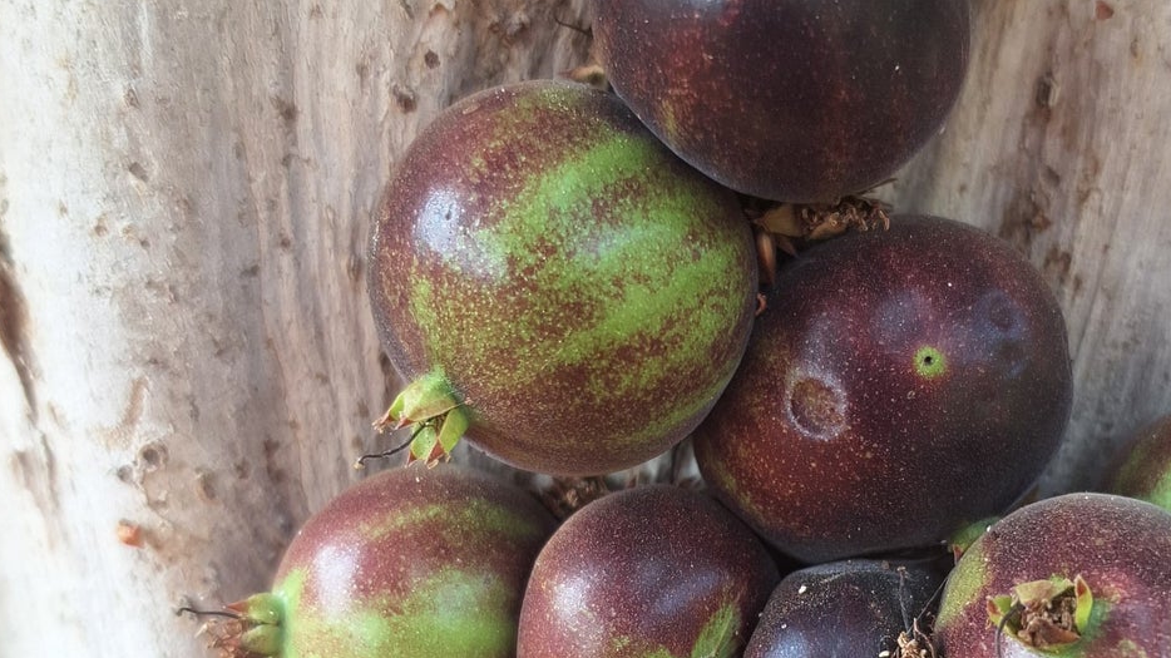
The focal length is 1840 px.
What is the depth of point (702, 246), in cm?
11.4
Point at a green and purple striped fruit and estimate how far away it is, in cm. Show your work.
Location: (554, 283)
Edge pixels: (439, 114), (671, 448)
Size in pixels = √((671 - 439)² + (448 - 114)²) = 407 px
Physical size ≈ 2.5 cm
Distance from the camera = focal length · physical size / size in pixels = 1840 · 2.5 / 407 = 11.3 cm
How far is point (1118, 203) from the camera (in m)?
0.136
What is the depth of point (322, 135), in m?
0.141
